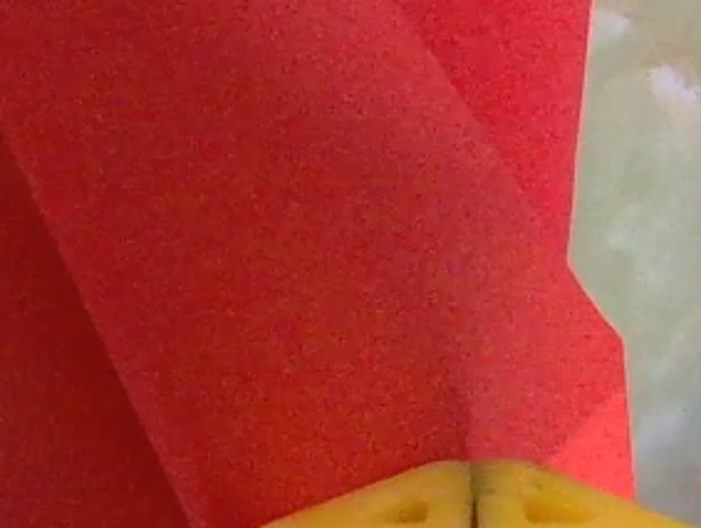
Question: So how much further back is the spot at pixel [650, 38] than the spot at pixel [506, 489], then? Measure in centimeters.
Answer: 4.0

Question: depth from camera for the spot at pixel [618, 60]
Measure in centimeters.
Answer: 12.1

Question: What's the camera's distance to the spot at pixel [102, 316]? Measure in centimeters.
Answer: 7.8

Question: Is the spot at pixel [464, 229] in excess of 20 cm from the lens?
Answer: No

